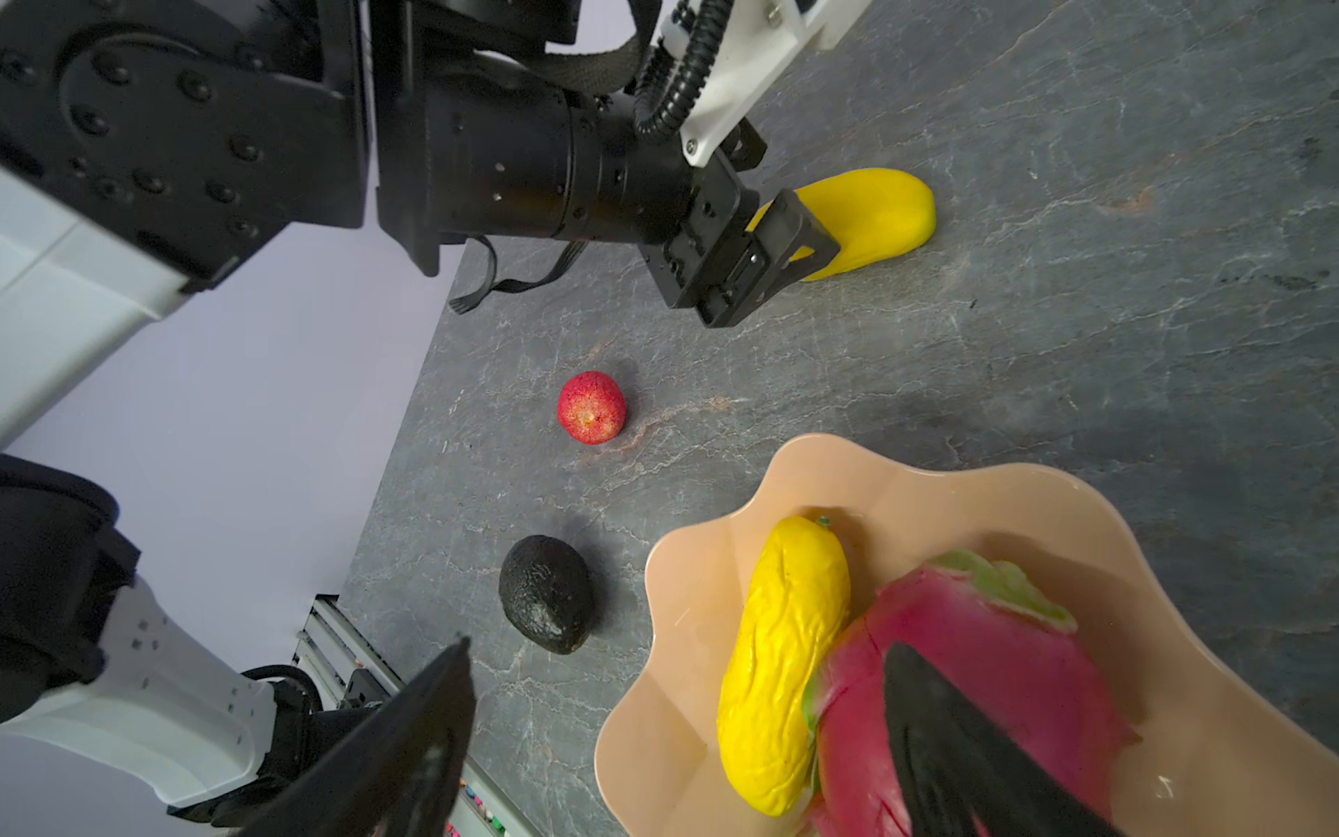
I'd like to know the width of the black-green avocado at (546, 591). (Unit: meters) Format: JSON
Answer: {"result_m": 0.077}
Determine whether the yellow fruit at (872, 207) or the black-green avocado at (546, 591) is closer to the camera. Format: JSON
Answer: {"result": "yellow fruit"}
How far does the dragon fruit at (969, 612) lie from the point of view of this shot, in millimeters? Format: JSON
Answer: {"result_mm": 147}
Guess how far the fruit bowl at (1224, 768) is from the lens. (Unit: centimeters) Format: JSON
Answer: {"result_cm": 13.3}
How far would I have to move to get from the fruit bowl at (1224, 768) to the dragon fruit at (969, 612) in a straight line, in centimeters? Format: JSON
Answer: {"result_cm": 7.5}
